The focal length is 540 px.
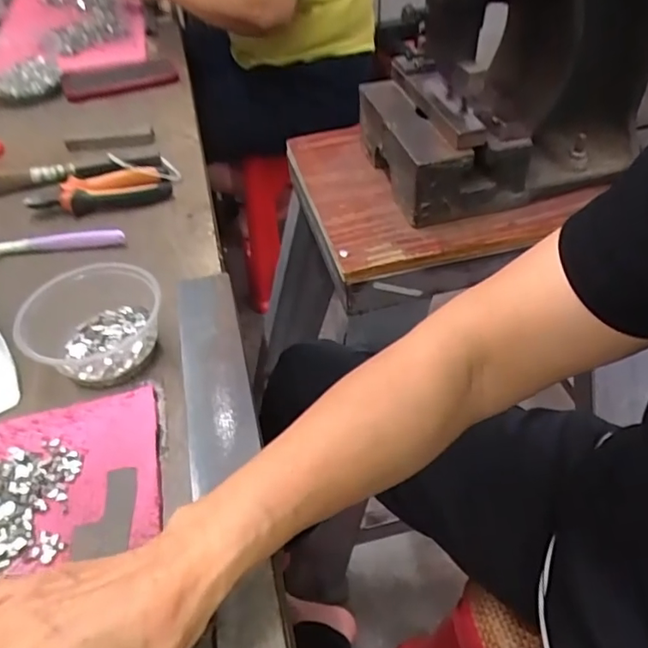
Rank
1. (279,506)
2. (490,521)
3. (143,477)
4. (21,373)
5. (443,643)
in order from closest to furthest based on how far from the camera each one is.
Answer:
(279,506) → (143,477) → (21,373) → (490,521) → (443,643)

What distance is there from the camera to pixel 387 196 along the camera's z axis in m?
0.651

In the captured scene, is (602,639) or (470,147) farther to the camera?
(470,147)

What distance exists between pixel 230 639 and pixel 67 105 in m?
0.782

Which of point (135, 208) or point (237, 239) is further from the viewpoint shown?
point (237, 239)

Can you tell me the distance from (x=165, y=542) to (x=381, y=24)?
174.5 cm

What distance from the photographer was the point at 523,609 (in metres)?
0.513

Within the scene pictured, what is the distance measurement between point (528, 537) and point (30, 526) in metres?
0.390

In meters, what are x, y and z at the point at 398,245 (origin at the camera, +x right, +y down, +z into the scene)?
(0.080, -0.084, 0.584)

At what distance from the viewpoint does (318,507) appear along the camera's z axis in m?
0.300

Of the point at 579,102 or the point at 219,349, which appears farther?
the point at 579,102

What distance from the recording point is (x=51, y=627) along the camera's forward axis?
23.4 cm

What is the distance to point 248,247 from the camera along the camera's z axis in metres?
1.449

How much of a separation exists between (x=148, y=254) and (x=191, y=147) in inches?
8.84

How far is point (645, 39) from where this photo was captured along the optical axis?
560 millimetres

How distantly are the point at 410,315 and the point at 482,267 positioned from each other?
9.5cm

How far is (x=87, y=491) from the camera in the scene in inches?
13.90

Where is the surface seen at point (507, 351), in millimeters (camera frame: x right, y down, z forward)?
(109, 16, 326)

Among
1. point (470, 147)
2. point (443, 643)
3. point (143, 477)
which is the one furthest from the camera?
point (443, 643)

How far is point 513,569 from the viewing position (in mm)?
501

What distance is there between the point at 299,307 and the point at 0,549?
67.9 cm

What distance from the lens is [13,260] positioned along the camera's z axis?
1.807 ft

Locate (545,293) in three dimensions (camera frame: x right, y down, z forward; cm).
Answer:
(12.3, -1.7, 30.2)
